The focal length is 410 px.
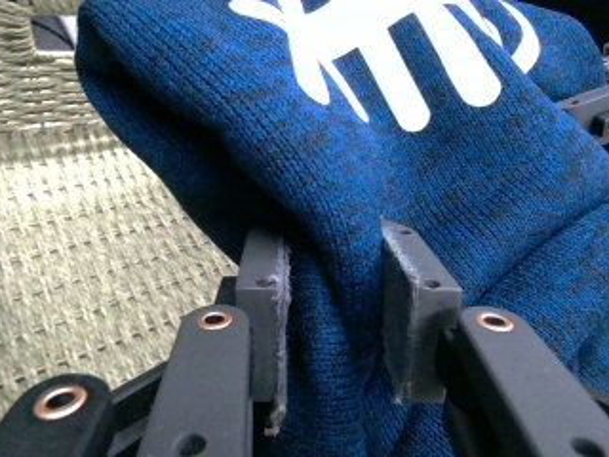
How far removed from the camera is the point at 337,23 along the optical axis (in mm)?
131

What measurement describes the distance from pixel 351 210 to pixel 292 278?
0.021 metres

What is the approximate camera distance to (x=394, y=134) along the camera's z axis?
5.01 inches

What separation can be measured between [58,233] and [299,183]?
0.255m

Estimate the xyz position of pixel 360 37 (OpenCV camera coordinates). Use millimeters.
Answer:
(18, -61, 132)

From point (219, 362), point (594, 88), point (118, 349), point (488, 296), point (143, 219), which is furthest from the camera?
point (143, 219)

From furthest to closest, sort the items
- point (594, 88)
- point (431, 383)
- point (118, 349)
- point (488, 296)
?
point (118, 349) > point (594, 88) > point (488, 296) > point (431, 383)

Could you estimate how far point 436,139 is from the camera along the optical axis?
12.9 centimetres

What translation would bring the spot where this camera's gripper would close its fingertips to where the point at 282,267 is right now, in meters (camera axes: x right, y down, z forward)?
(-0.011, 0.001, -0.028)

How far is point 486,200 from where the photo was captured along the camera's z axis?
122 mm

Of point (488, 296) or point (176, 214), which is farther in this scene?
point (176, 214)

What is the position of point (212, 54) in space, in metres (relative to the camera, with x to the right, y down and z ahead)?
(-0.018, -0.034, 0.080)

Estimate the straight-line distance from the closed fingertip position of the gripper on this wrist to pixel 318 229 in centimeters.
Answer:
2.6

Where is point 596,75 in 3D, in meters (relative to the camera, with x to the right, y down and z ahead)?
(0.127, -0.067, 0.182)

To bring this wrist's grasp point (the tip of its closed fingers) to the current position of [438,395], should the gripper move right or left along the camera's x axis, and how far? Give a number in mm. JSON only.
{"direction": "right", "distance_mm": 20}

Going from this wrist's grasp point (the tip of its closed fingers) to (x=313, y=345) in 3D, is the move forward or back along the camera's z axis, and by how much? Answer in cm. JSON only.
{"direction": "back", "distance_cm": 2.6}

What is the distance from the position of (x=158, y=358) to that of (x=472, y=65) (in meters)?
0.228

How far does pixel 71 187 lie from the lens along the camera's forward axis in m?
0.301

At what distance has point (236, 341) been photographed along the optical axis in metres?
0.064

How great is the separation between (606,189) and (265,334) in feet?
0.398

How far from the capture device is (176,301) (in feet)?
0.908

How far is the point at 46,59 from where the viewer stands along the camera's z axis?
0.938ft

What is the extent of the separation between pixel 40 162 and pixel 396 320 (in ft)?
1.040

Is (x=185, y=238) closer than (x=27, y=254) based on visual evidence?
No

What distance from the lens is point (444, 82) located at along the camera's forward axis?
5.13 inches

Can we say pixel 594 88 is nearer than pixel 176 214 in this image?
Yes

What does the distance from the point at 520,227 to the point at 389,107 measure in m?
0.052
